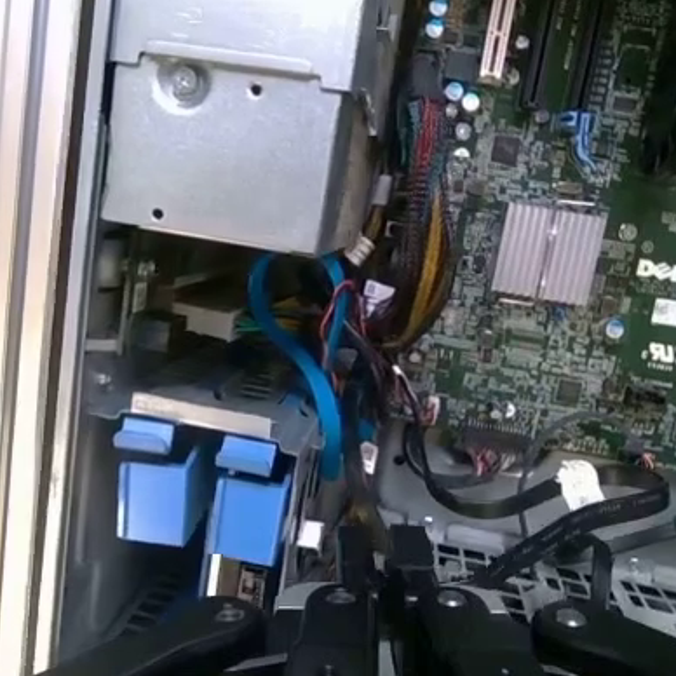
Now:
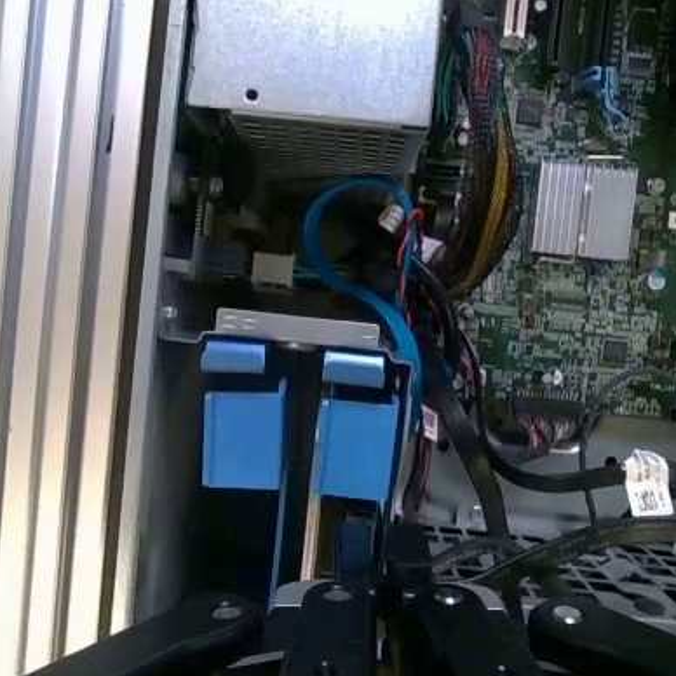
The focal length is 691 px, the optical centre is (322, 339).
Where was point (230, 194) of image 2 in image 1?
[164, 270]
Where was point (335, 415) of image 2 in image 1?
[229, 493]
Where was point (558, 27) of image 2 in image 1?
[539, 65]
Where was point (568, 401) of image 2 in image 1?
[518, 434]
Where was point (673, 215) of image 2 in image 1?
[643, 262]
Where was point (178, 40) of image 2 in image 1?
[92, 158]
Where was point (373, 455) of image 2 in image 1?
[263, 528]
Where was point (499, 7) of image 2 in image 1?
[480, 41]
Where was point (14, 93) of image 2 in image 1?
[18, 98]
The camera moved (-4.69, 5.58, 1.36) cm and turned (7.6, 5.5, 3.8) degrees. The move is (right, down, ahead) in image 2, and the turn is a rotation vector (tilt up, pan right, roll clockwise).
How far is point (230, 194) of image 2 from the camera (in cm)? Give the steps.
Same point in image 1: (164, 270)
Lens distortion: small
Corrected for the turn = (164, 270) rotated by (-7.6, -5.5, -3.8) degrees = (92, 374)
Shift in y = 374 - 194 = 180 px
Pixels from centre = 374 - 339 = 35 px
Depth = (focal length × move down - pixels from centre × move ahead) / shift = (691 × 5.58 - 35 × 1.36) / 180 = (3855.78 - 47.6) / 180 = 3808.18 / 180 = 21.2 cm
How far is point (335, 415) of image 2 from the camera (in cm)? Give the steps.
Same point in image 1: (229, 493)
Lens distortion: small
Corrected for the turn = (229, 493) rotated by (-7.6, -5.5, -3.8) degrees = (169, 605)
Shift in y = 605 - 415 = 190 px
Pixels from centre = 605 - 339 = 266 px
Depth = (focal length × move down - pixels from centre × move ahead) / shift = (691 × 5.58 - 266 × 1.36) / 190 = (3855.78 - 361.76) / 190 = 3494.02 / 190 = 18.4 cm
